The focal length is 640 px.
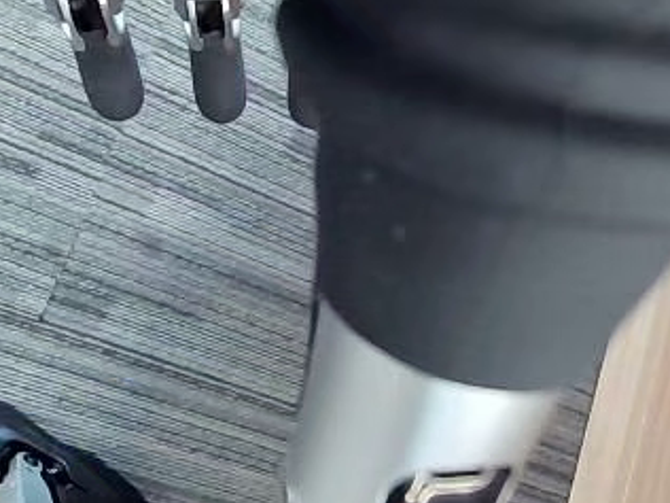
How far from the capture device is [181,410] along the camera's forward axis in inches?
22.92

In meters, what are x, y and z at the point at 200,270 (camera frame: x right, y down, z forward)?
(-0.126, 0.018, 0.596)

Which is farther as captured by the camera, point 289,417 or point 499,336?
point 289,417

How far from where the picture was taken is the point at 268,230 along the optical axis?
2.051 feet

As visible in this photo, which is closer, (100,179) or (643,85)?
(643,85)

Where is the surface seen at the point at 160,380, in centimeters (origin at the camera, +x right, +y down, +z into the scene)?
(-15.8, 11.7, 57.6)

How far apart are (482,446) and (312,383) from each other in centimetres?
1.8

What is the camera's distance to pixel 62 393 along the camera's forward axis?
1.781ft

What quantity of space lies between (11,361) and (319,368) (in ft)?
1.770

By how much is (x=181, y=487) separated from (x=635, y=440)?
0.465 metres

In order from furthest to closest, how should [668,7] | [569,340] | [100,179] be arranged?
[100,179]
[569,340]
[668,7]

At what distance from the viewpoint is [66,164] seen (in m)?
0.553

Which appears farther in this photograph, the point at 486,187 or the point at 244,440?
the point at 244,440

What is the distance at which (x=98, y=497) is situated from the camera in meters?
0.526

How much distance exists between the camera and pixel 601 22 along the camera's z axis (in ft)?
0.135

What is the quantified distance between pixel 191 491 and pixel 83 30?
1.719 ft

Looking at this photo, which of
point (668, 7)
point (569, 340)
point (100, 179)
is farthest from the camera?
point (100, 179)

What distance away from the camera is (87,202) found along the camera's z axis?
1.833 feet

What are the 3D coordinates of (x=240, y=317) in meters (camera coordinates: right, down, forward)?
(-0.090, 0.063, 0.609)

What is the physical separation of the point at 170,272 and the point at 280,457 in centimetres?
20.5

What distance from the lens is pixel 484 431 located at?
63 mm

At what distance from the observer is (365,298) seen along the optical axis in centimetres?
5.9
